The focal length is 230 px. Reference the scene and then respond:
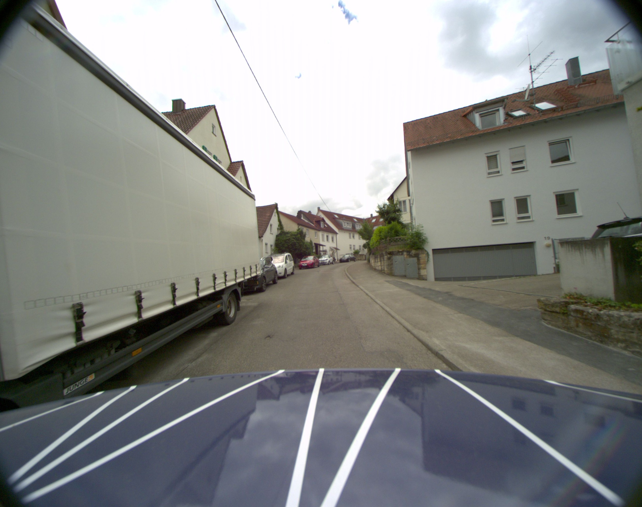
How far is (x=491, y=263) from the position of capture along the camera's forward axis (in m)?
12.7

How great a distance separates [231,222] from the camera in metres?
5.39

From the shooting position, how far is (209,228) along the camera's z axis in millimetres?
4253

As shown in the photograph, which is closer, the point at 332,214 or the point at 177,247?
the point at 177,247

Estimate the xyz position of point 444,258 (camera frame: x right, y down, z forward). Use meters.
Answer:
(7.35, 0.12, 13.58)

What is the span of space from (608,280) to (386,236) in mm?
11626

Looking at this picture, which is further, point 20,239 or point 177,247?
point 177,247

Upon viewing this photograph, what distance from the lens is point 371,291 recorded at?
9.30 meters

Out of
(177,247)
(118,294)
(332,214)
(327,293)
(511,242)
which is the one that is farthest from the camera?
(332,214)

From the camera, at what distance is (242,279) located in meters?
5.72

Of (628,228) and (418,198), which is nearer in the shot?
(628,228)

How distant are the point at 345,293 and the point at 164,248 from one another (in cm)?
736

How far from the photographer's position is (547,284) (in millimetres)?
7314

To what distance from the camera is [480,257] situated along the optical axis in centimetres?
1290

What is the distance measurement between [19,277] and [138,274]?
996 mm

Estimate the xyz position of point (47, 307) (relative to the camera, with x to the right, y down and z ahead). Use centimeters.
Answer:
(-203, 38, 167)

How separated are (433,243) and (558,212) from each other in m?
7.67

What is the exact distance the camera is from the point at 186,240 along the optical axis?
3506mm

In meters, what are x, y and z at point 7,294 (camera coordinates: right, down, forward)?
(-2.04, 0.25, 1.46)

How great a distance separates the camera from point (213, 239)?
438 centimetres

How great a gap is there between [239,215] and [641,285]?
24.2 feet

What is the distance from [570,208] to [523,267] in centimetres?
516

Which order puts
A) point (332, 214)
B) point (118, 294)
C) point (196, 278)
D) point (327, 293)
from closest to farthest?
point (118, 294)
point (196, 278)
point (327, 293)
point (332, 214)
